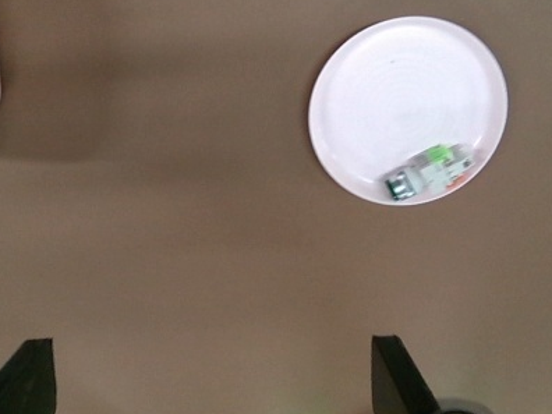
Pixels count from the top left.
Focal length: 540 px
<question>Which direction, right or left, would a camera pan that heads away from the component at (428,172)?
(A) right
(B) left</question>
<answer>B</answer>
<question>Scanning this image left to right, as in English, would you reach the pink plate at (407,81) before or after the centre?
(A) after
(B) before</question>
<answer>A</answer>
